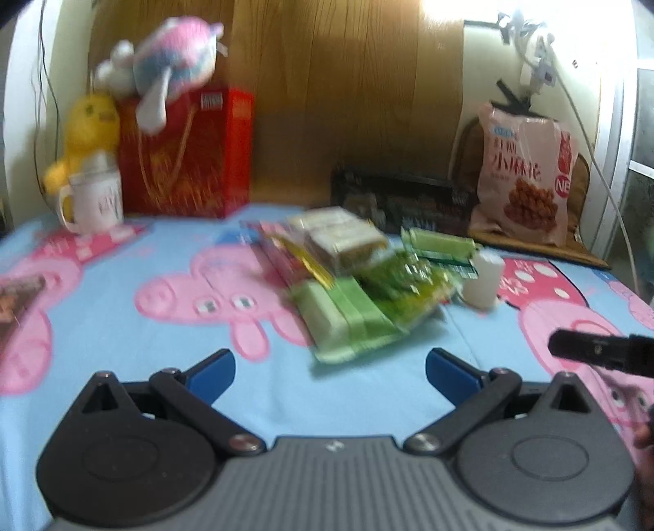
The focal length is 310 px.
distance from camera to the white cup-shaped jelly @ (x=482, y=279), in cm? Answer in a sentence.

From where the picture was taken, the white cup-shaped jelly @ (x=482, y=279) is about 26.3 centimetres away.

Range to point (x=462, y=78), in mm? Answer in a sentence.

The range from the camera to point (x=462, y=78) is 414 millimetres.

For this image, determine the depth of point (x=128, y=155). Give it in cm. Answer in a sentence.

Point (x=128, y=155) sits 37.6 centimetres from the camera.

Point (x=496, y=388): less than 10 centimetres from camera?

yes

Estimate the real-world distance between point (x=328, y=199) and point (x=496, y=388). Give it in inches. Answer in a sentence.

The estimated distance from point (x=496, y=388) to point (x=328, y=199) is 19.5 inches.

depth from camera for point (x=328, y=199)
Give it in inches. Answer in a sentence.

The depth of point (x=328, y=199) is 21.2 inches.

